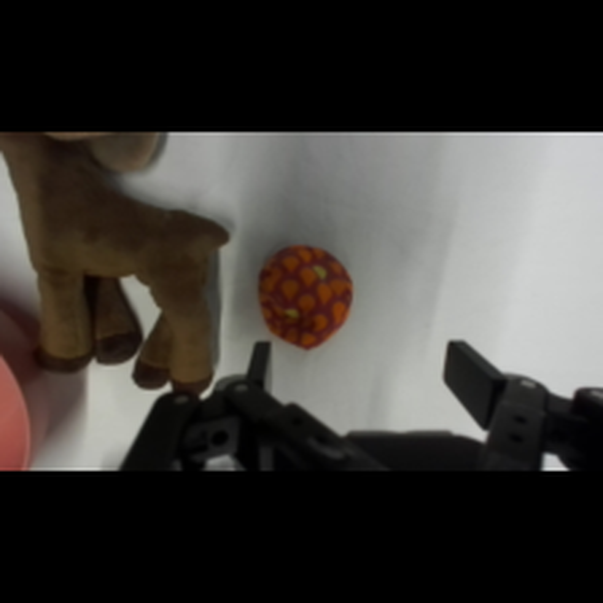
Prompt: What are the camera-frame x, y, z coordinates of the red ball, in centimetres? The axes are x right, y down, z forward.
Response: (0.2, -0.5, 19.5)

